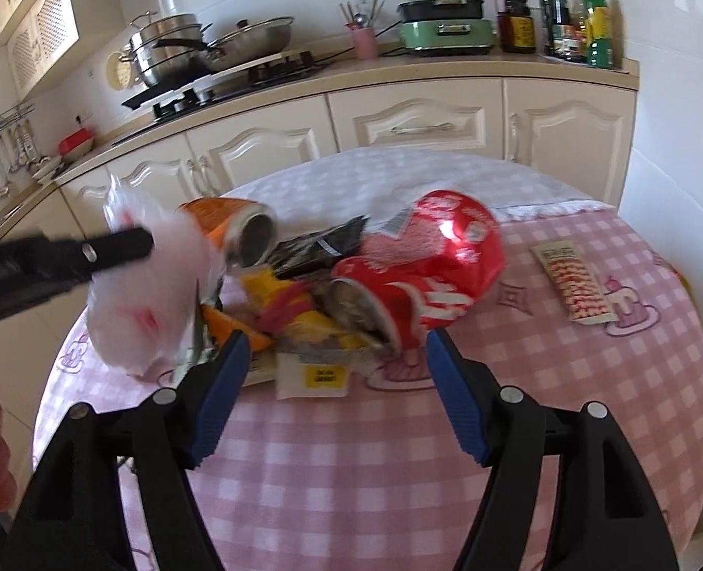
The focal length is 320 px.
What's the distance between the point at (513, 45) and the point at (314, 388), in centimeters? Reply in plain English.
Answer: Measured point to point, the point at (513, 45) and the point at (314, 388) are 103.2 centimeters apart.
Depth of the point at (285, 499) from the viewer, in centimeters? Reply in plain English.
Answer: The distance between the lens and the point at (285, 499) is 12.9 centimeters.
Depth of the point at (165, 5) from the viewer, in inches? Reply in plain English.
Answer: The range from the camera to the point at (165, 5) is 31.6 inches.
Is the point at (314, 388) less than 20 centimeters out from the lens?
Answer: Yes
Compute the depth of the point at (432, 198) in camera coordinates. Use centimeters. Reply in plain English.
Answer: The point at (432, 198) appears at a camera distance of 19.9 centimeters.
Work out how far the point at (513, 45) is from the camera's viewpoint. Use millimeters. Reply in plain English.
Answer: The distance from the camera to the point at (513, 45) is 655 millimeters.
